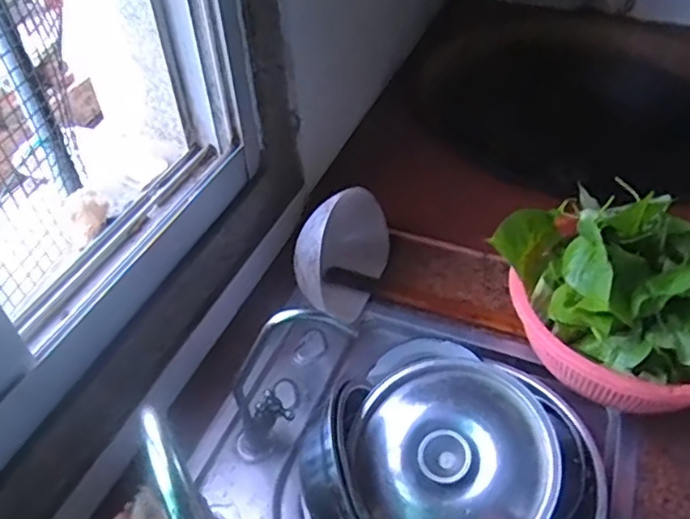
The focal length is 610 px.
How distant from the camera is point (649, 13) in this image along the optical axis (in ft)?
4.16

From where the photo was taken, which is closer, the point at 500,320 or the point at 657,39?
the point at 500,320

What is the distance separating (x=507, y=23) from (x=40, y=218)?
1.04 m

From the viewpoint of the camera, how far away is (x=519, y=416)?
22.83 inches

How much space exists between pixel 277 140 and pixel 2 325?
404 millimetres

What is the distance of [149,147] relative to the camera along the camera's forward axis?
0.81 m

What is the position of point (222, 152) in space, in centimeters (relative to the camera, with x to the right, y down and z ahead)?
(-15.1, -13.2, 74.7)

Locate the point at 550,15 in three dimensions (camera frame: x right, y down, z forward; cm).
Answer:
(43.4, -51.7, 128.0)

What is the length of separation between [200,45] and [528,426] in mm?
516

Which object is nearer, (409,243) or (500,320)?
(500,320)

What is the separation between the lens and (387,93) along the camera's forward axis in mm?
1028

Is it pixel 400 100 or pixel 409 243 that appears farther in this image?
pixel 400 100

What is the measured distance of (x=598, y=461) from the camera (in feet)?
1.91

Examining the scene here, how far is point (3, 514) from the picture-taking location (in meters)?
0.49

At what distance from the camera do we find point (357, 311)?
2.497ft

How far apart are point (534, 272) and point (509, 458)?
0.666ft

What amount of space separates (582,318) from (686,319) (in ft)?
0.33

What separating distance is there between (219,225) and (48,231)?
0.18 meters

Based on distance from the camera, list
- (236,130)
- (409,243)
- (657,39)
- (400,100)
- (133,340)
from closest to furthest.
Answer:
(133,340) → (236,130) → (409,243) → (400,100) → (657,39)

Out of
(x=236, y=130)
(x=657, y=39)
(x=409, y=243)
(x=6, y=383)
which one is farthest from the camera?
(x=657, y=39)

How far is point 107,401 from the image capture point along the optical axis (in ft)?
1.91

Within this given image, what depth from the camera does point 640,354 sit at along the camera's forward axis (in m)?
0.56

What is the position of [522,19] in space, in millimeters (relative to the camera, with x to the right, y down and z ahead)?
(379, -510, 1290)
